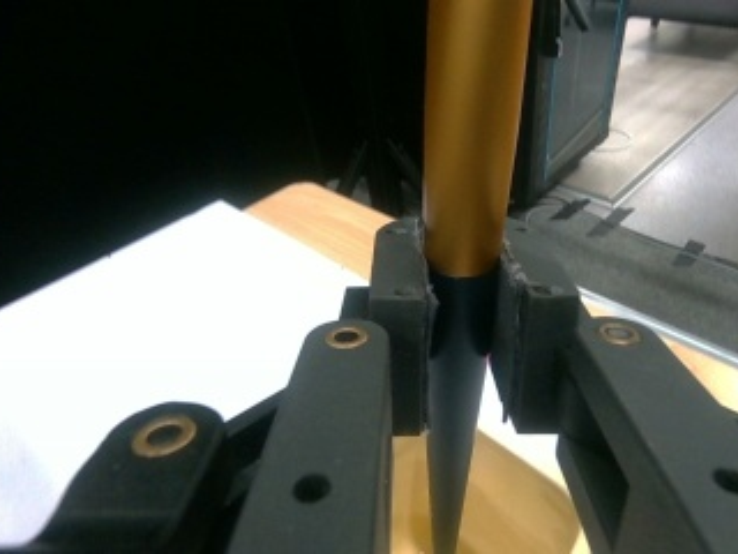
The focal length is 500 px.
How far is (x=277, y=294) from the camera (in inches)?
16.58

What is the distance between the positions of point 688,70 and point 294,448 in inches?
125.32

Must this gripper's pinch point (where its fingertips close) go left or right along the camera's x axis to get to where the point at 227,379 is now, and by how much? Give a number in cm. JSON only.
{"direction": "left", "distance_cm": 11.7}

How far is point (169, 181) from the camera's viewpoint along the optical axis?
108.7cm

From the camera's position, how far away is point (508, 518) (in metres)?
0.181

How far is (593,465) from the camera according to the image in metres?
0.068

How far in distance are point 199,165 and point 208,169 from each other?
0.087ft

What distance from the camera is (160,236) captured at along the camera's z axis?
1.676ft

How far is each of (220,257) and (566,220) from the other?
4.613ft

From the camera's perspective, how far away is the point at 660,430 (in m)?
0.051

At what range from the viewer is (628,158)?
6.133 ft

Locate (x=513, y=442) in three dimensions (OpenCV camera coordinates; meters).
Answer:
(0.049, 0.056, 0.166)

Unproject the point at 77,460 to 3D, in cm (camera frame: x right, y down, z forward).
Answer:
(-17.8, 11.3, 32.5)

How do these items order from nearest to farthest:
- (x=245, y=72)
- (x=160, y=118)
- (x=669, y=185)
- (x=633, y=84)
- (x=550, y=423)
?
1. (x=550, y=423)
2. (x=160, y=118)
3. (x=245, y=72)
4. (x=669, y=185)
5. (x=633, y=84)

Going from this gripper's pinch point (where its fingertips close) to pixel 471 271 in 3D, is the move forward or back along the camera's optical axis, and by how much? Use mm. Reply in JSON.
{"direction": "back", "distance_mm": 23}

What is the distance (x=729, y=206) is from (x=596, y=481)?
1.905m

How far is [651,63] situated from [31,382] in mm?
3167

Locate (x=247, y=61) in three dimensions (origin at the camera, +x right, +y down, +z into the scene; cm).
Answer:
(-26.2, -47.3, 112.5)

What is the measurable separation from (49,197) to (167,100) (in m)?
0.280

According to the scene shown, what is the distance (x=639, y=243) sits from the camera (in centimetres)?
147.2

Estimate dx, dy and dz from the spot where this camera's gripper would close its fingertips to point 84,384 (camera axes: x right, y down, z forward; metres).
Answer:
(-0.220, 0.070, 0.263)

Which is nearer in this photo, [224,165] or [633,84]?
[224,165]

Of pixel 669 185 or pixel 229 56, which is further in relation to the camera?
pixel 669 185

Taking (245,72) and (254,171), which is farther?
(254,171)

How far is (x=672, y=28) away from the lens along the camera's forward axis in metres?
3.095

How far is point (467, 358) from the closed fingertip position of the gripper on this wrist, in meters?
0.018

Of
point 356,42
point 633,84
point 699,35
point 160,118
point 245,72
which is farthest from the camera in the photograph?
point 699,35
